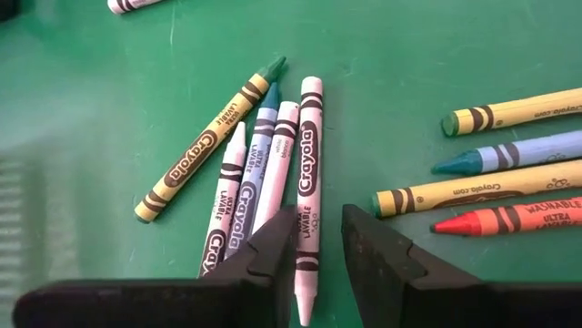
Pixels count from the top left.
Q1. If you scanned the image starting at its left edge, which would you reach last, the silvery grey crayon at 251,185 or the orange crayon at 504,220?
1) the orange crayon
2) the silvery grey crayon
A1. 1)

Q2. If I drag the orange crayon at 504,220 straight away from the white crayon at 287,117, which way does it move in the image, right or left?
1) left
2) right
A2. 2)

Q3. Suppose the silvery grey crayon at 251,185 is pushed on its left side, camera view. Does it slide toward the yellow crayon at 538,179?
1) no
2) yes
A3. 2)

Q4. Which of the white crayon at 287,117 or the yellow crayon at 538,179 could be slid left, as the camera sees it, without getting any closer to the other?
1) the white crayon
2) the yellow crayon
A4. 1)

